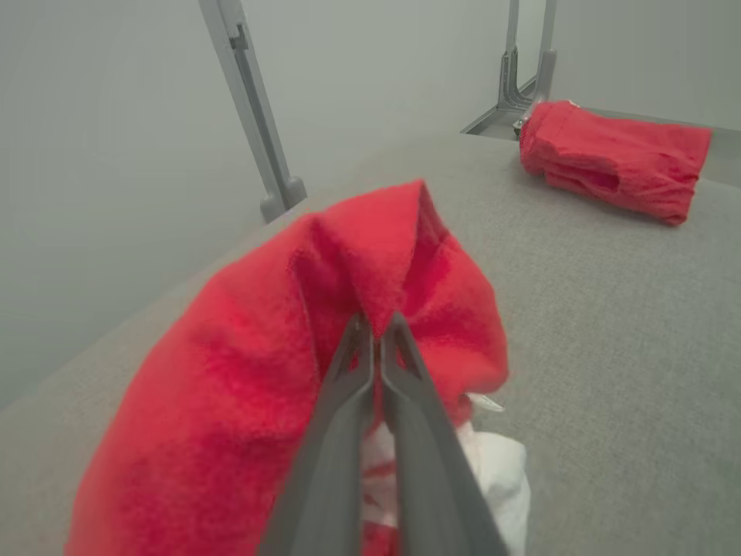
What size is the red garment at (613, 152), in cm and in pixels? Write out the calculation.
Physical size ≈ 15.2 cm
Endpoints: (525, 124), (697, 179)
Apparent size = √((697 − 525)² + (179 − 124)²) = 181 px
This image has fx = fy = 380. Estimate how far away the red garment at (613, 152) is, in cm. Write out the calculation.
Depth = focal length × physical size ÷ apparent size = 380 × 15.2 ÷ 181 = 31.9 cm
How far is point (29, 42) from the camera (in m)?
0.384
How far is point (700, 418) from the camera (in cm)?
20.4
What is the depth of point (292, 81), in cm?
65.4
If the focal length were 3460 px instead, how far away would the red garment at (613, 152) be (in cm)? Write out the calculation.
Depth = focal length × physical size ÷ apparent size = 3460 × 15.2 ÷ 181 = 290.6 cm
